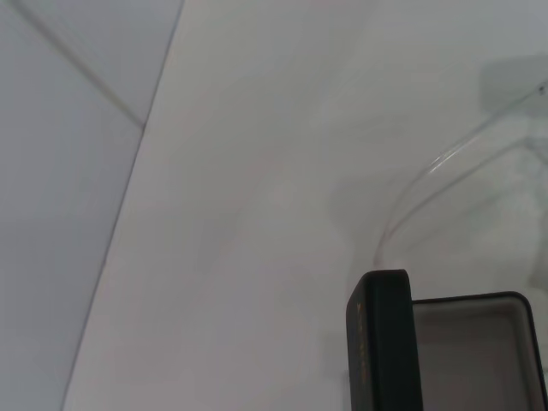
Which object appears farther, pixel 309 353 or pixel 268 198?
pixel 268 198

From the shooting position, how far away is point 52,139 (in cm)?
41.0

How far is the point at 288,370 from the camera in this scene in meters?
0.35

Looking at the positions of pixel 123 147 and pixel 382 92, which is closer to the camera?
pixel 382 92

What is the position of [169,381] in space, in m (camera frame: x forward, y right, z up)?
(0.386, -0.073, -0.128)

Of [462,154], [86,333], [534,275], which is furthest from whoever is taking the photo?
[86,333]

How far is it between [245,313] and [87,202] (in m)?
0.18

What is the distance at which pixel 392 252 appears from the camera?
0.35 meters

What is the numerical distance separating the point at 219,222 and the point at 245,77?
157mm

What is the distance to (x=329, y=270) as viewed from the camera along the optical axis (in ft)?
1.21

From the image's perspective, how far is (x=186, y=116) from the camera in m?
0.52

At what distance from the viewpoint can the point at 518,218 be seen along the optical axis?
0.33 meters

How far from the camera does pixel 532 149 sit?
346 millimetres

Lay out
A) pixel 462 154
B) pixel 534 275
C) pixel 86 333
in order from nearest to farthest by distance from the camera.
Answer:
pixel 534 275, pixel 462 154, pixel 86 333

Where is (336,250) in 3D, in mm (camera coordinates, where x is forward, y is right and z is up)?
(374, 49, -31)

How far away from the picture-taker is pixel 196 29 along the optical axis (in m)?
0.58

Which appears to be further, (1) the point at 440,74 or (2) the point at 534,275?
(1) the point at 440,74

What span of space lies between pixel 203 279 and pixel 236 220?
0.180ft

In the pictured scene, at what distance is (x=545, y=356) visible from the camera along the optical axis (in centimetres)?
29.0

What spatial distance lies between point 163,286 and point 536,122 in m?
0.30

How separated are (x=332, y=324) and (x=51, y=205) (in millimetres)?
235

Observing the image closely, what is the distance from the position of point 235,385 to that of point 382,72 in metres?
0.27

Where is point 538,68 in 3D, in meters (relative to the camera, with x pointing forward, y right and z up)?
(0.372, 0.191, 0.099)
